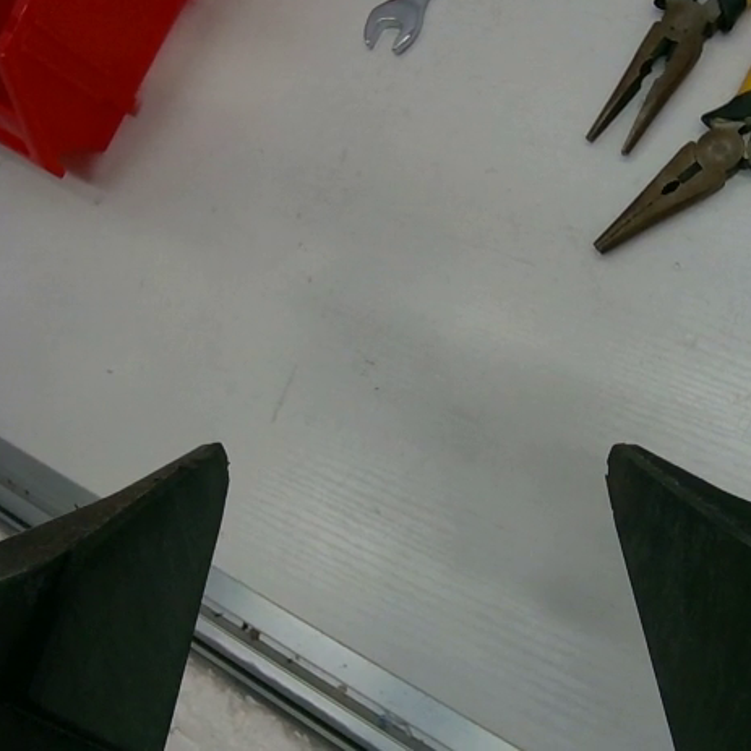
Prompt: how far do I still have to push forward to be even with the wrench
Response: 0.269 metres

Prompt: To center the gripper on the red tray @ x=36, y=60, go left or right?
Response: Left

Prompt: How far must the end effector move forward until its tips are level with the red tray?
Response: 0.244 metres

